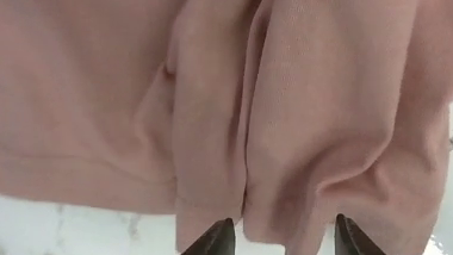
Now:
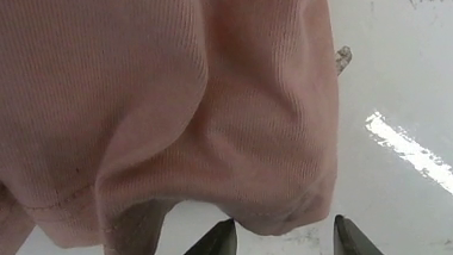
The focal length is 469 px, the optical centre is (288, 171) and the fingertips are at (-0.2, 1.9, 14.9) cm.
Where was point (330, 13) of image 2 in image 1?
[450, 116]
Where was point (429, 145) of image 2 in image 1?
out of view
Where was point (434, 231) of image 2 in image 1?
out of view
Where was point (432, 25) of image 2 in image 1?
out of view
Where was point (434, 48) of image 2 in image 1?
out of view
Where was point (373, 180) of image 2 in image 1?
out of view
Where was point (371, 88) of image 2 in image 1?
out of view
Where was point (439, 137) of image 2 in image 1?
out of view
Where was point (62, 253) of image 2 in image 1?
[247, 245]
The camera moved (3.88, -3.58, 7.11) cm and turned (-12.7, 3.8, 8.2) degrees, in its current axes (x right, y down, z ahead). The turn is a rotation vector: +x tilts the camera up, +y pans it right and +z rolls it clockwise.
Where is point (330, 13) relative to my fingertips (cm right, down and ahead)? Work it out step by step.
In image 1: (450, 116)
Lens distortion: small
Without the rotation = (450, 116) rotated by (12.7, -3.8, -8.2) degrees = (407, -13)
Parallax in x = 407 − 330 = 77 px
Pixels from centre = 407 − 288 = 119 px
Depth = (focal length × move right − pixels from centre × move ahead) ÷ parallax = (469 × 3.88 − 119 × 7.11) ÷ 77 = (1819.72 − 846.09) ÷ 77 = 973.63 ÷ 77 = 12.6 cm
Right of the camera = (x − centre x) × depth ÷ focal length = (330 − 288) × 12.6 ÷ 469 = 1.1 cm
Down from the camera = (y − centre y) × depth ÷ focal length = (13 − 171) × 12.6 ÷ 469 = -4.2 cm
From the fingertips = (right, down, depth) − fingertips = (1.1, -4.2, 12.6) − (-0.2, 1.9, 14.9) = (1.3, -6.1, -2.3) cm
Would the fingertips close on that exact spot? no
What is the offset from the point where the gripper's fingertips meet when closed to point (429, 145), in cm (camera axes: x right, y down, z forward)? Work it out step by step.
In image 1: out of view, so can't triangulate
Depth by eye ≈ 17.0 cm
Right of the camera = (x − centre x) × depth ÷ focal length = (429 − 288) × 17.0 ÷ 469 = 5.1 cm
Down from the camera = (y − centre y) × depth ÷ focal length = (145 − 171) × 17.0 ÷ 469 = -0.9 cm
From the fingertips = (right, down, depth) − fingertips = (5.1, -0.9, 17.0) − (-0.2, 1.9, 14.9) = (5.3, -2.8, 2.1) cm
Would the fingertips close on that exact spot? no
